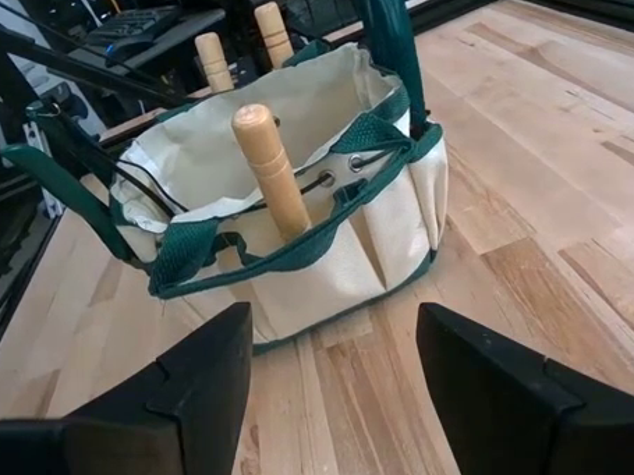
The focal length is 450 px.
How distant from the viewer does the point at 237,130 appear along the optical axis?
17.4 centimetres

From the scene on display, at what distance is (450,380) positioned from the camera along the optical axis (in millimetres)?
88

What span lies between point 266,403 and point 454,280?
6.02 inches

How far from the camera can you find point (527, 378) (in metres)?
0.07

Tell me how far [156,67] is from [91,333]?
2.665 ft

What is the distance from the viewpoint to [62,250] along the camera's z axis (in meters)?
0.56

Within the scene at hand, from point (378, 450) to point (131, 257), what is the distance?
0.18 metres

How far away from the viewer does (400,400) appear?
263 millimetres

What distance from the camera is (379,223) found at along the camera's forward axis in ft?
0.85

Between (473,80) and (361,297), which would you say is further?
(473,80)

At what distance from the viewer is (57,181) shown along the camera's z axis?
235mm

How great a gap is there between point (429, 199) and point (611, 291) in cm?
11.9

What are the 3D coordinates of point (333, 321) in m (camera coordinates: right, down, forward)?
(0.012, 0.060, 0.325)

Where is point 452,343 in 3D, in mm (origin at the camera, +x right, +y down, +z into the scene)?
(26, 20, 86)

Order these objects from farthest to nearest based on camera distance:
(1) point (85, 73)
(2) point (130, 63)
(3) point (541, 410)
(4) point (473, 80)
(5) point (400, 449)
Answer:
(2) point (130, 63) → (1) point (85, 73) → (4) point (473, 80) → (5) point (400, 449) → (3) point (541, 410)

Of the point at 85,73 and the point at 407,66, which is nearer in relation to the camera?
the point at 407,66

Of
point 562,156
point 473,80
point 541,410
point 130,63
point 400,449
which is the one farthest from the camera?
point 130,63

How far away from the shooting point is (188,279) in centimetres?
23.0

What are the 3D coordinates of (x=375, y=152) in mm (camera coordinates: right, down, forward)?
(29, -42, 226)

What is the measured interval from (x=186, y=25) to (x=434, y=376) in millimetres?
1215

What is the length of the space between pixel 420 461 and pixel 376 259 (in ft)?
0.38

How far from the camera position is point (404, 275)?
0.991ft

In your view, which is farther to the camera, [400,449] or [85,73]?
[85,73]
